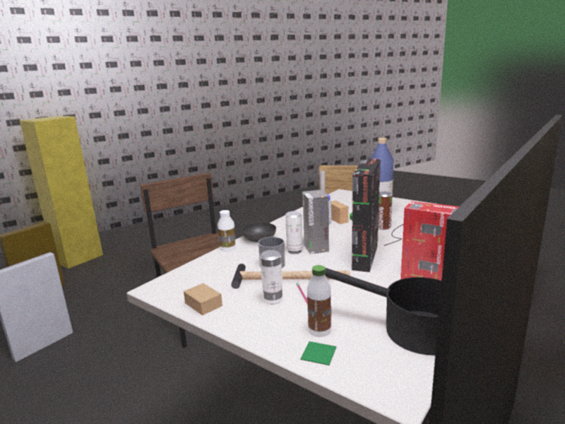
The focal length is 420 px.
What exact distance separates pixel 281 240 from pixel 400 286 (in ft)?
1.41

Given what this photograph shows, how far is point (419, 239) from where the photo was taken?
1125 millimetres

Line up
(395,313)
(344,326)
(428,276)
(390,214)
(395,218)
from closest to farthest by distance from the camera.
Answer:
(395,313) < (344,326) < (428,276) < (390,214) < (395,218)

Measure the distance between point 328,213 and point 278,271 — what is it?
34.5 centimetres

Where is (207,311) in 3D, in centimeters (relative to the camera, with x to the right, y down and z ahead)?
(-19.0, 25.3, 106.6)

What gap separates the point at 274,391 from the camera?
1984 millimetres

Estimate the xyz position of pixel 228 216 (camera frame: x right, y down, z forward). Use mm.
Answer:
(-180, 15, 1406)

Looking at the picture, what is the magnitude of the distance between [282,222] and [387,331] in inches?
31.09

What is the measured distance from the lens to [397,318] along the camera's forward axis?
893 mm

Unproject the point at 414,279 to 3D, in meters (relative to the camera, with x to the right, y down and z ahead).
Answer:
(0.315, 0.160, 1.003)

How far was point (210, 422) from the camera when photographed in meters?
1.83

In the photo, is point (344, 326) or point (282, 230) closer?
point (344, 326)

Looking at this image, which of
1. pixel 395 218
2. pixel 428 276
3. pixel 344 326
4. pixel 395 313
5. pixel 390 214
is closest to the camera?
pixel 395 313

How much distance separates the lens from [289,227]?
1349 mm

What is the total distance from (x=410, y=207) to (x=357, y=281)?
0.923 ft

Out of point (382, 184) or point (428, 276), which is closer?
point (428, 276)

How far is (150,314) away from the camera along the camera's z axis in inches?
104.87

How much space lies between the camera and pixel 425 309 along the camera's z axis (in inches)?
40.24

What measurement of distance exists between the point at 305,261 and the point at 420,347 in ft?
1.68

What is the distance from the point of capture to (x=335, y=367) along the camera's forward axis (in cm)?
85.7

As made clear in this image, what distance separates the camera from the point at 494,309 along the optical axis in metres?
0.90

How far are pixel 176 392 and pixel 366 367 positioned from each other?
4.736 feet

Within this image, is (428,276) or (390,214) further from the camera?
(390,214)
